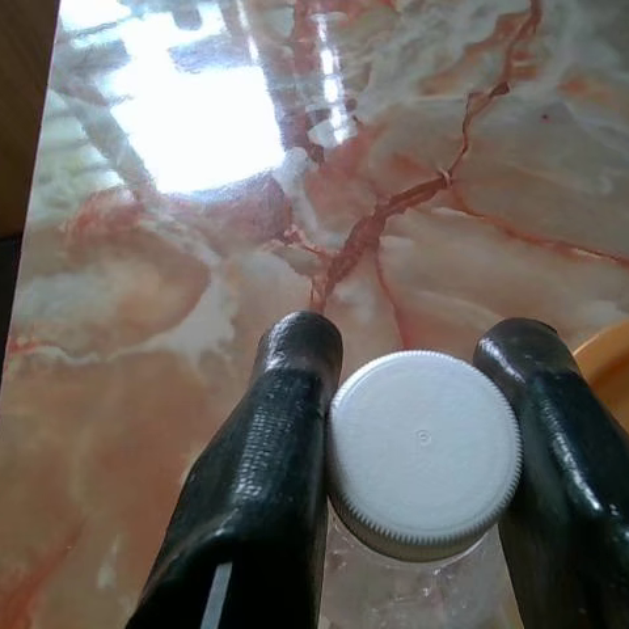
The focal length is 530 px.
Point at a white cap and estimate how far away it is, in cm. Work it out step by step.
Location: (423, 452)
Edges: (424, 351), (424, 562)
Span in the image = 562 - 351 = 211 px
Actual span ≈ 3.1 cm
Depth = focal length · actual span / span in the image = 530 · 3.1 / 211 = 7.8 cm
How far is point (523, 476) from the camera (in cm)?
7.5
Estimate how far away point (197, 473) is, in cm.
6.7
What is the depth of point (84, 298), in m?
0.241
